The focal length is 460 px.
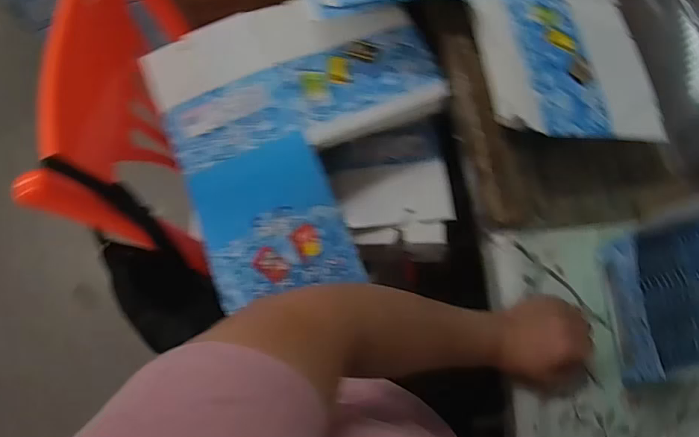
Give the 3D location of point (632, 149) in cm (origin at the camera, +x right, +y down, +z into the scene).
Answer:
(37.7, -9.2, 52.2)

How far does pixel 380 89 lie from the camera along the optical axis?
1.896 feet

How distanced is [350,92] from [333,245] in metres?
0.194

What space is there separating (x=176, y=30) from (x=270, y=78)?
0.780 feet

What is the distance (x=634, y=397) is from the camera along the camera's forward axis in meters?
0.418

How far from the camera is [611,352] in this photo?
435 mm

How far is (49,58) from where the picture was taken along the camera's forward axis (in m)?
0.400

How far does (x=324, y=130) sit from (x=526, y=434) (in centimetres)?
42.0

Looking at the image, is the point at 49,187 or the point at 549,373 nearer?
the point at 49,187

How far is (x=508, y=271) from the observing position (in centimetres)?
46.8

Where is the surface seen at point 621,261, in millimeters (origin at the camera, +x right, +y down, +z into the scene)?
(282, 42, 413)

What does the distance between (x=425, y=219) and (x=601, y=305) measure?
262 millimetres

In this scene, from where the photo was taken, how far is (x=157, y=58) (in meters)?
0.535

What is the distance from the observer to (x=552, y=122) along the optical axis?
1.465 ft

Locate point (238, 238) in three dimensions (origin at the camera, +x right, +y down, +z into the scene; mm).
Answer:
(-135, 25, 547)

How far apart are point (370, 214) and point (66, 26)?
45.8 centimetres

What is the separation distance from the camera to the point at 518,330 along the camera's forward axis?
0.397 meters

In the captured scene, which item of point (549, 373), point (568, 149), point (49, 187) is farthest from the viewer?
point (568, 149)

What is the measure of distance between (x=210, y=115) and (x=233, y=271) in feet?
0.638

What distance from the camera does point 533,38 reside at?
18.81 inches

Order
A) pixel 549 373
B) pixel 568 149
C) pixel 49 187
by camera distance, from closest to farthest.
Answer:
pixel 49 187 < pixel 549 373 < pixel 568 149
